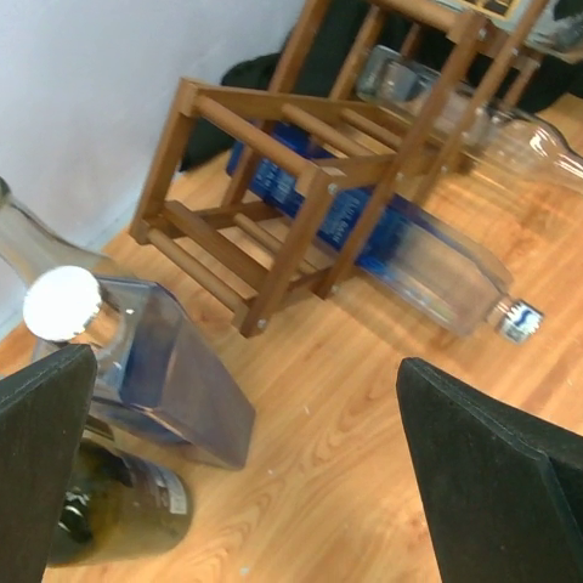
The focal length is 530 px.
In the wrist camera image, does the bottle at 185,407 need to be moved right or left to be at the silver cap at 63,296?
left
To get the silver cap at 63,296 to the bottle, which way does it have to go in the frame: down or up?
down
